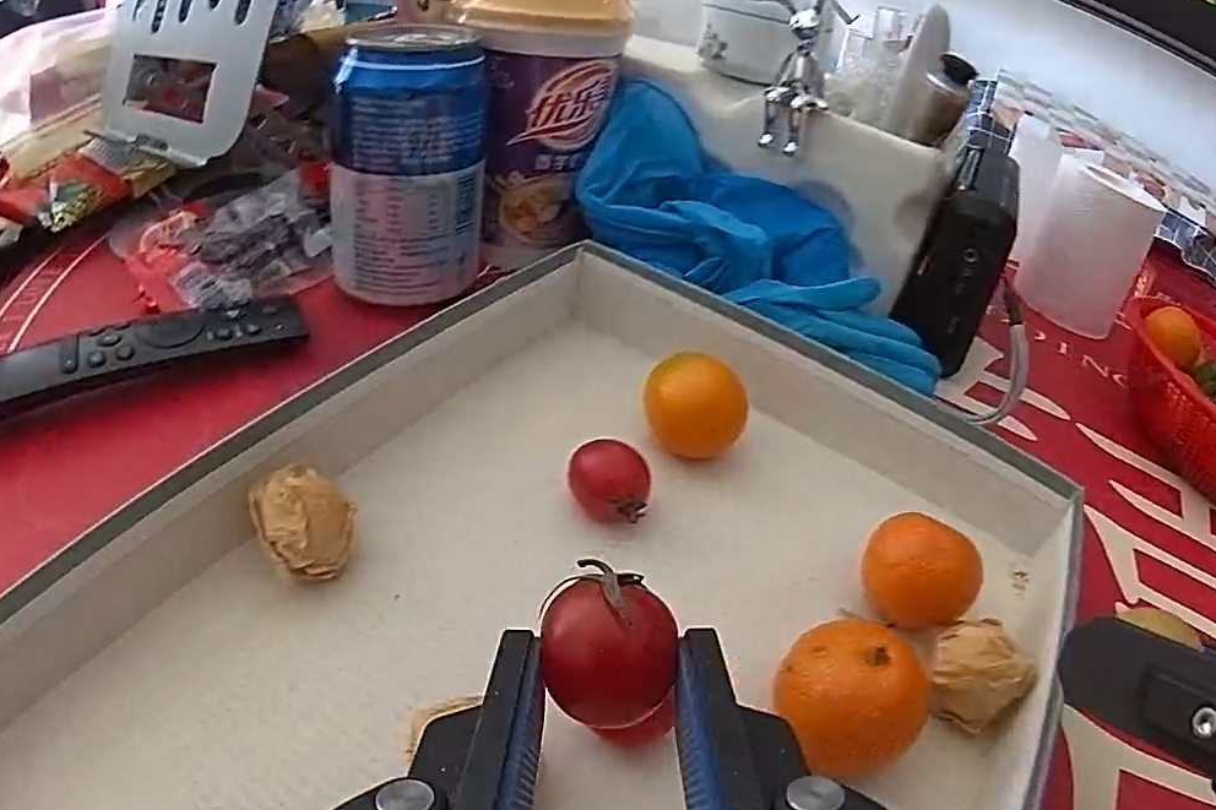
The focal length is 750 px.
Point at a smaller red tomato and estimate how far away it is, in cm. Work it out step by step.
Position in the image: (608, 478)
Endpoints: (609, 439), (609, 525)
Size in the image = 525 − 439 = 86 px
Physical size ≈ 2.4 cm
Depth = focal length × physical size ÷ size in the image = 750 × 2.4 ÷ 86 = 20.9 cm
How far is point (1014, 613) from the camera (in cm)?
21.7
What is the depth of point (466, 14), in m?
0.265
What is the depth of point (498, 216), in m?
0.326
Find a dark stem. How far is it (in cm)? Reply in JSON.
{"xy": [613, 583], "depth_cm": 11.8}
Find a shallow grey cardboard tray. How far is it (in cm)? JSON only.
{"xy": [489, 298], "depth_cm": 24.9}
